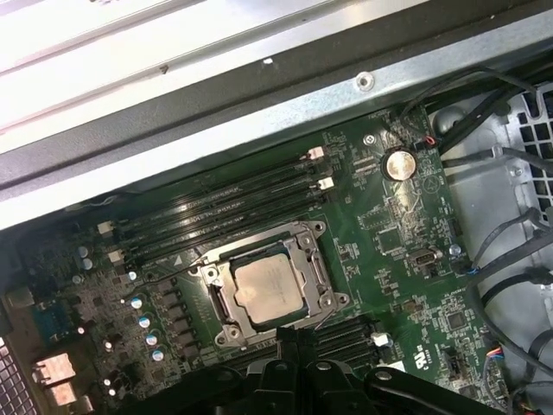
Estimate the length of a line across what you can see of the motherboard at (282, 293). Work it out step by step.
Real size ≈ 30.8 cm
Edges: (44, 352), (464, 249)
Apparent size = √((464 - 44)² + (352 - 249)²) = 432 px
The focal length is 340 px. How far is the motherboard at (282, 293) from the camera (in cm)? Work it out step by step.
Depth = focal length × real size / apparent size = 340 × 30.8 / 432 = 24.2 cm
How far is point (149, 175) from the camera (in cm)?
9.3
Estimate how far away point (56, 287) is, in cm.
24.8
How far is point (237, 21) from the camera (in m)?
0.254
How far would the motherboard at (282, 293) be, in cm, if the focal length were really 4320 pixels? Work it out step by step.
Depth = focal length × real size / apparent size = 4320 × 30.8 / 432 = 308.0 cm
